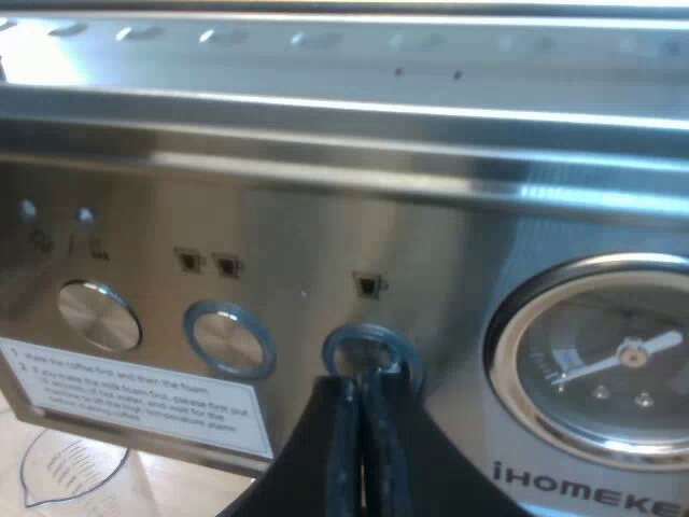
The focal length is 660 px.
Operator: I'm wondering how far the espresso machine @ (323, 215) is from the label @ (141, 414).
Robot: 0.082 metres
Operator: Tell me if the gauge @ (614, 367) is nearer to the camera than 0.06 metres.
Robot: no
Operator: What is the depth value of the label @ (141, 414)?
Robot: 0.159 metres
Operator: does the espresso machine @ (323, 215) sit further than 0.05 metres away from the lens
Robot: yes
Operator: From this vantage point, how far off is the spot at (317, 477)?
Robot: 0.080 metres
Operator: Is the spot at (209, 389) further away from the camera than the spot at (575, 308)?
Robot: yes
